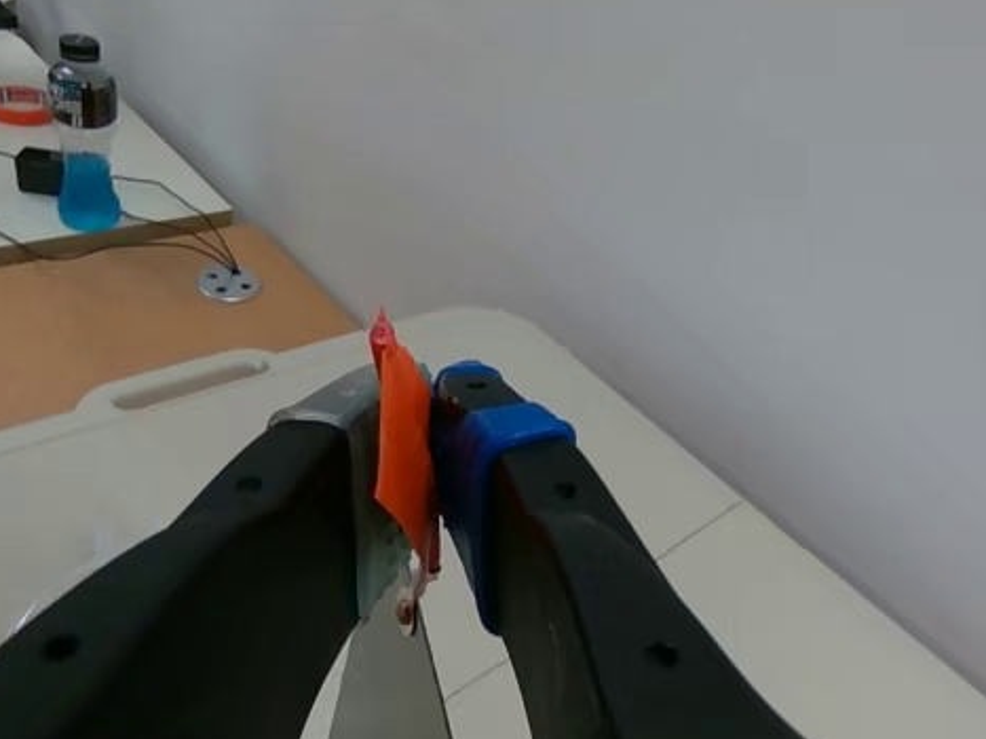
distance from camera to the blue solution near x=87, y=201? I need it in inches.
38.5
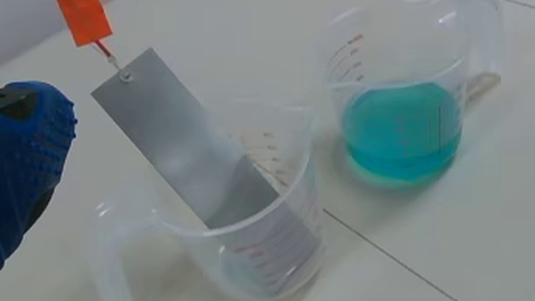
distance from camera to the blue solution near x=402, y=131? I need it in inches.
14.5
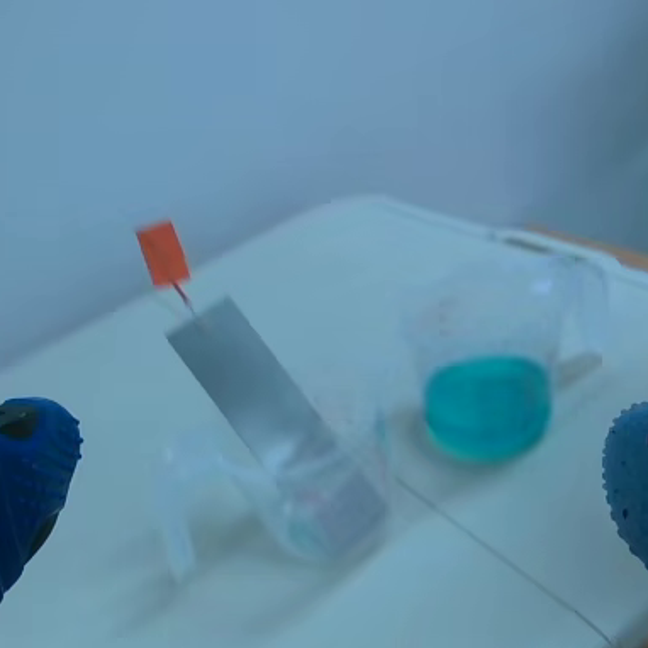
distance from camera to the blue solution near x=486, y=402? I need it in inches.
15.0
